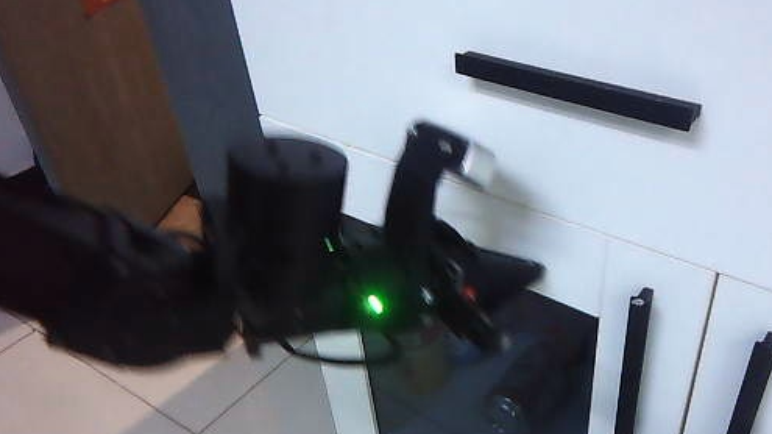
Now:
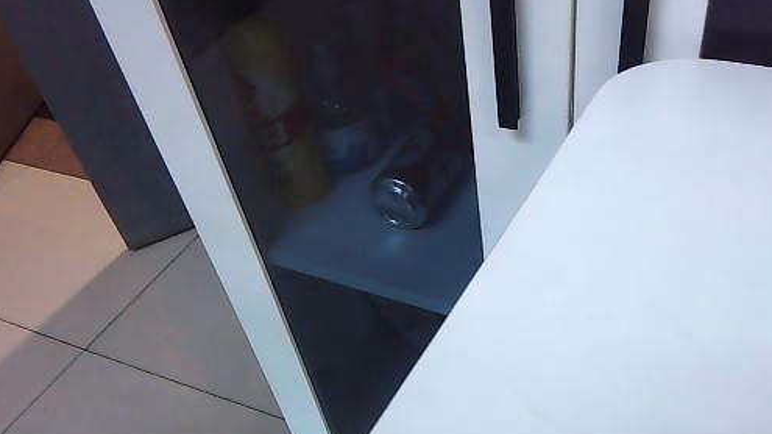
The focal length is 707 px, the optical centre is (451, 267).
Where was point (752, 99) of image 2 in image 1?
out of view
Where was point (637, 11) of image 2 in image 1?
[744, 417]
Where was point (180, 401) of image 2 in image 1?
out of view
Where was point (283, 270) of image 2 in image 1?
out of view
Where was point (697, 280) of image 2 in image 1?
out of view
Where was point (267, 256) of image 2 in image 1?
out of view
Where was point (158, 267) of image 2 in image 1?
[270, 365]
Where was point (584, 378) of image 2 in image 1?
out of view
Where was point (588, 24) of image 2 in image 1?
[702, 400]
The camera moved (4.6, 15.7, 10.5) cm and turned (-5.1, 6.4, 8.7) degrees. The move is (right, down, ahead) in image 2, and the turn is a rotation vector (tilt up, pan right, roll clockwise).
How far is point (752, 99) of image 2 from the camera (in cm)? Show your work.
In image 1: out of view, so can't triangulate
Depth: about 32.9 cm
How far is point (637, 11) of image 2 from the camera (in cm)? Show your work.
In image 1: (744, 417)
Lens distortion: small
With the camera's turn undone = (744, 417) rotated by (5.1, -6.4, -8.7) degrees = (666, 310)
Parallax in y = 310 - 11 = 299 px
Pixels from centre = 310 - 267 = 43 px
Depth = (focal length * move down - pixels from centre * move ahead) / parallax = (707 * 15.7 - 43 * 10.5) / 299 = (11099.9 - 451.5) / 299 = 10648.4 / 299 = 35.6 cm
